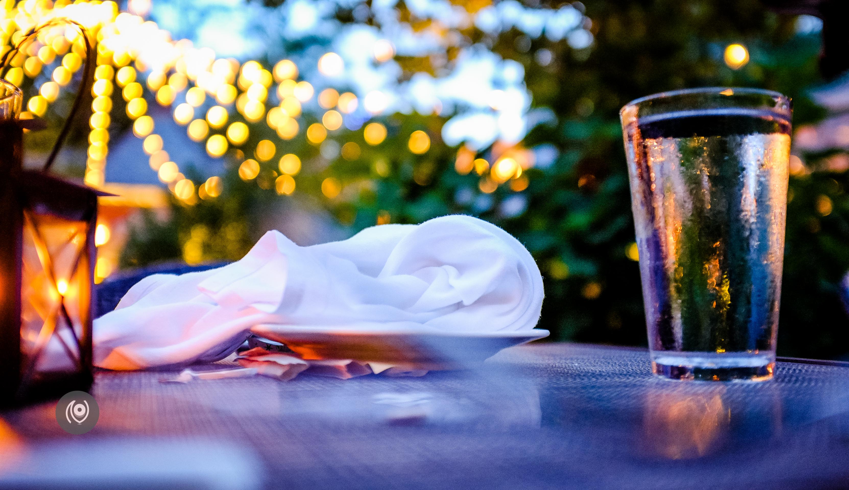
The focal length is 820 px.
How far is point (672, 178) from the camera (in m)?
0.443
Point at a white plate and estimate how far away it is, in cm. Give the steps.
Location: (396, 345)
Edge pixels: (250, 329), (546, 334)
Size in the image = √((546 − 250)² + (334 − 329)²) = 296 px
Real size ≈ 16.5 cm
Distance from the camera = focal length × real size / size in the image = 820 × 16.5 / 296 = 45.7 cm
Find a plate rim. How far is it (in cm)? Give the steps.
Location: (401, 331)
Edge pixels: (250, 329), (548, 334)
Size in the image = √((548 − 250)² + (334 − 329)²) = 298 px
Real size ≈ 16.4 cm
Distance from the camera = focal length × real size / size in the image = 820 × 16.4 / 298 = 45.1 cm
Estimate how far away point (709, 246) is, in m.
0.433
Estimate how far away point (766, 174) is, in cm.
43.7
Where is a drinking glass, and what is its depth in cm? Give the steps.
Location: (709, 228)
Edge pixels: (706, 90), (714, 378)
Size in the image = √((714 − 706)² + (378 − 90)²) = 288 px
Real size ≈ 15.4 cm
Distance from the camera = focal length × real size / size in the image = 820 × 15.4 / 288 = 43.8 cm
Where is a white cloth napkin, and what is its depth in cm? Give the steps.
Location: (329, 293)
Edge pixels: (94, 327), (536, 266)
Size in the image = √((536 − 94)² + (327 − 266)²) = 446 px
Real size ≈ 26.7 cm
Distance from the camera = focal length × real size / size in the image = 820 × 26.7 / 446 = 49.1 cm
